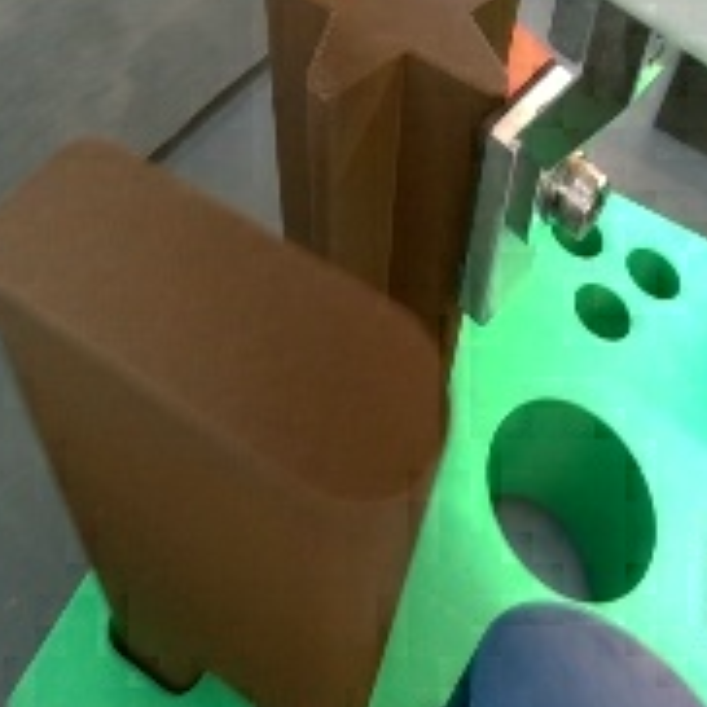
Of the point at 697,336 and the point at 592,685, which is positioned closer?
the point at 592,685

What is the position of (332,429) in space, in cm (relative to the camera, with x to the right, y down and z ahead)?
(-0.2, 0.7, 7.2)

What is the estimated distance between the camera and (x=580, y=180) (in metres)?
0.098

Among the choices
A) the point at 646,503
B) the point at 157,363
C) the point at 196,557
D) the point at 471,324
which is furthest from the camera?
the point at 471,324

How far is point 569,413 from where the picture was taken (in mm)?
210

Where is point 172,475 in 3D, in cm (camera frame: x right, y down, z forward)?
(-2.4, 1.2, 8.3)

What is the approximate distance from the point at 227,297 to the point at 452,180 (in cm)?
4.8

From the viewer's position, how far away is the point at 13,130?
26.9cm

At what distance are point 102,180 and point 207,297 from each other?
0.024 meters

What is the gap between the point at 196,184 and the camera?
316 millimetres

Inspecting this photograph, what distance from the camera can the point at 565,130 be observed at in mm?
95

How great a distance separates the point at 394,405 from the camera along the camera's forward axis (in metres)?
0.074

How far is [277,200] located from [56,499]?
151 millimetres

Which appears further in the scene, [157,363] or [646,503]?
[646,503]

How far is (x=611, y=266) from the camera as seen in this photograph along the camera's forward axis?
9.49 inches

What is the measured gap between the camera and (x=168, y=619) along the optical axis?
12.2 centimetres

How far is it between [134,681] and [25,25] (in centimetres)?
23.2

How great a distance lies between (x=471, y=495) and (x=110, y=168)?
13.3cm

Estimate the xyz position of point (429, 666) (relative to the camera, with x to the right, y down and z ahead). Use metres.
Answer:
(0.020, 0.061, 0.161)

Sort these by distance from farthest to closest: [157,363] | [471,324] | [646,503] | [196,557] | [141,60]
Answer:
[141,60] > [471,324] > [646,503] > [196,557] > [157,363]

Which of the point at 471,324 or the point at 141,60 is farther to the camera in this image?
the point at 141,60

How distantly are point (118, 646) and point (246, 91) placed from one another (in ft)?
0.870

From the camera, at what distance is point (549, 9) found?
439 mm
